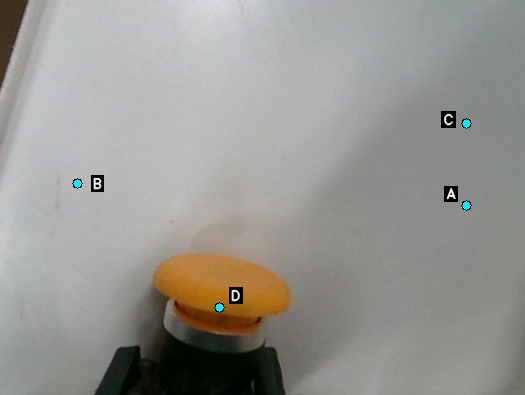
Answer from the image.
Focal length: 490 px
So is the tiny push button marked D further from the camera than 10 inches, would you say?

Nope

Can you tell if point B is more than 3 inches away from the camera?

Yep

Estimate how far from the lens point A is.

6.6 inches

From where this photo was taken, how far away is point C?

6.4 inches

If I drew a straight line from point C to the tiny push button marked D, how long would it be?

4.0 inches

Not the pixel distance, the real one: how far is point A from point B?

5.0 inches

